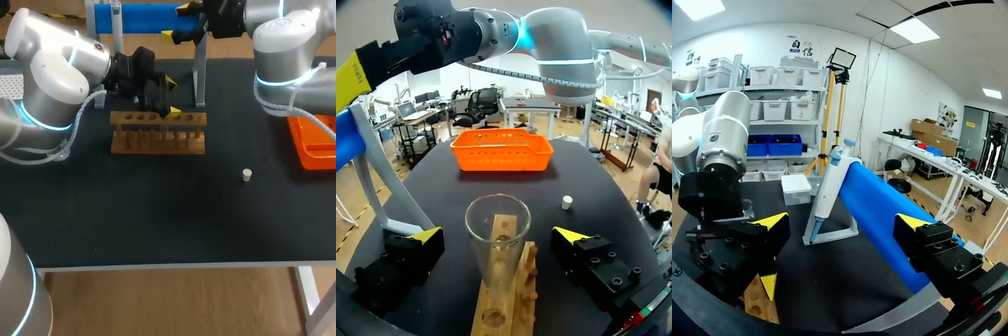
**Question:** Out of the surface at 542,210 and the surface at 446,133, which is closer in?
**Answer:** Weighing the surface at 542,210 against the surface at 446,133 for camera distance, the nearer is the surface at 542,210.

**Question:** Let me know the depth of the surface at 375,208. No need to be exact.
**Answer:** The distance between the lens and the surface at 375,208 is 21 cm.

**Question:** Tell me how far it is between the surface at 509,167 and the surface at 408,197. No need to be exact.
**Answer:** A string stretched from the surface at 509,167 to the surface at 408,197 would measure 30 cm.

